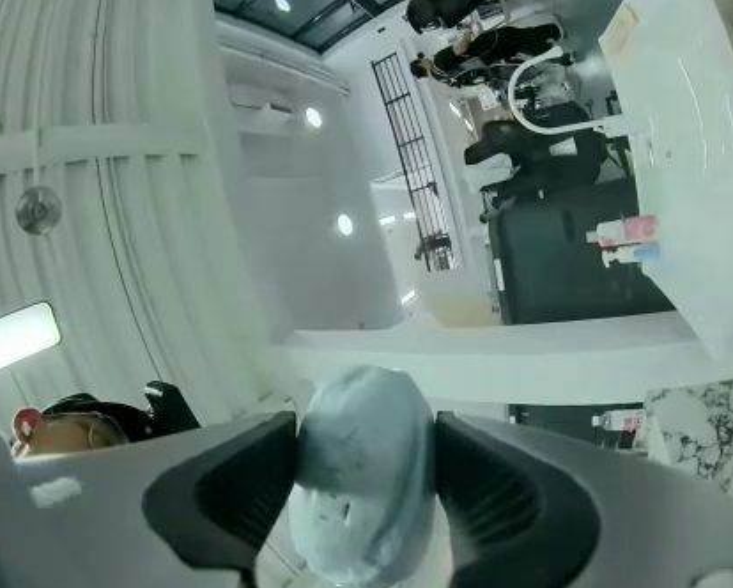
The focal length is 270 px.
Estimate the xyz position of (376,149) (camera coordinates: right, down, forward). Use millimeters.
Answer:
(263, -3807, 6476)

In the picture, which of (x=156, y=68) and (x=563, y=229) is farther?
(x=156, y=68)

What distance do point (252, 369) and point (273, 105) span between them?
16.908 ft

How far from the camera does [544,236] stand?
92.9cm

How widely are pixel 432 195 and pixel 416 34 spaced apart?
390.6cm

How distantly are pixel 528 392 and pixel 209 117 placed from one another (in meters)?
2.187

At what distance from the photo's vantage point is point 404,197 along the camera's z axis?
21.956ft

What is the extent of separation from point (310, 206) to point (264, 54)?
346.3 centimetres

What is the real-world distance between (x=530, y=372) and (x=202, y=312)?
5.699 ft

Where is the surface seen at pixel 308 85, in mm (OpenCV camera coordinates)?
(-1433, -5177, 5502)

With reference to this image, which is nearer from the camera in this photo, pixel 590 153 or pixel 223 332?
pixel 590 153

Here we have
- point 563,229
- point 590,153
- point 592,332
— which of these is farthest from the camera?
point 590,153

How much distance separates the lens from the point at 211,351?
1.544 m

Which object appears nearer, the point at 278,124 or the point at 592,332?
the point at 592,332

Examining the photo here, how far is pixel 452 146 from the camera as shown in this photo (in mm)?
5473

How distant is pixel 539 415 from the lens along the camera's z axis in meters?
1.066

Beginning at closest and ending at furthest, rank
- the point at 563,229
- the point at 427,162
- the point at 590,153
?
the point at 563,229 → the point at 590,153 → the point at 427,162

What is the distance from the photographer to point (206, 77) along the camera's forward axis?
1284mm

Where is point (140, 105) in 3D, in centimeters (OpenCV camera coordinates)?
(-143.0, -117.6, 114.5)

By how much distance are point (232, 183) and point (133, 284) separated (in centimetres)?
84.1

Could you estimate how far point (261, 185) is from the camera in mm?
4762

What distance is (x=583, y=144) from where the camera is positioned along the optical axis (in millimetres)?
1123

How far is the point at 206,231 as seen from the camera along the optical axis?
5.089 feet
